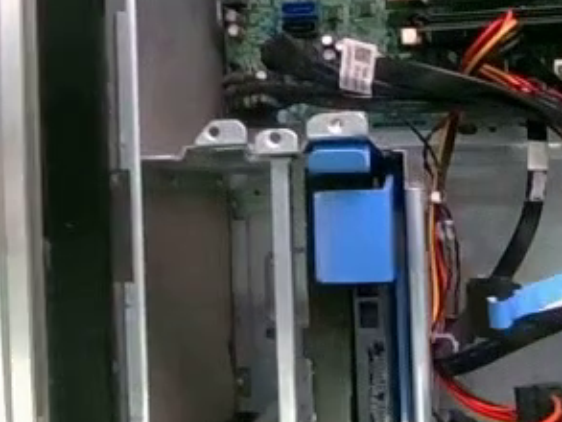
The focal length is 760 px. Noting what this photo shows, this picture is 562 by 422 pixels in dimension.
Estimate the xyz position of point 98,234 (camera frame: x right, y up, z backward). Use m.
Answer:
(-0.049, -0.006, -0.214)

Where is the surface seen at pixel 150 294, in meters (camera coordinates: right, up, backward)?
(-0.046, -0.030, -0.281)

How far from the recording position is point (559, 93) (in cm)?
28.3

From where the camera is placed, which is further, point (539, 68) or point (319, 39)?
point (319, 39)

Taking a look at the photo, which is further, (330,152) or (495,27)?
(495,27)

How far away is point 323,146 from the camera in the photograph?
0.711 feet

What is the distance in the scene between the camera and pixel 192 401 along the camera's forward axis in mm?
309

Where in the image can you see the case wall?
[70,196]

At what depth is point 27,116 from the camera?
0.41 metres

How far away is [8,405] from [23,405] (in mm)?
11

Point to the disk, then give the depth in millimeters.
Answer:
[355, 234], 214 millimeters

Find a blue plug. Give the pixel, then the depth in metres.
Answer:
(545, 296), 0.177 metres

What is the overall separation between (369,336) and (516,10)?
0.609 feet

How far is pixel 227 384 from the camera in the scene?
358 mm

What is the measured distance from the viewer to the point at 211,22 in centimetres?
35.2

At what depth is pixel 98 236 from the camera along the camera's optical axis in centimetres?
21.5

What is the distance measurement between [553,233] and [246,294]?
0.495ft

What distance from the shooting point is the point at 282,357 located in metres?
0.22

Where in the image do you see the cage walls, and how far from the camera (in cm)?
(244, 350), 38.1 cm

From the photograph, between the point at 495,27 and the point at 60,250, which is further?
the point at 495,27

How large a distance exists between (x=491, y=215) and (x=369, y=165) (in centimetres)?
16.2
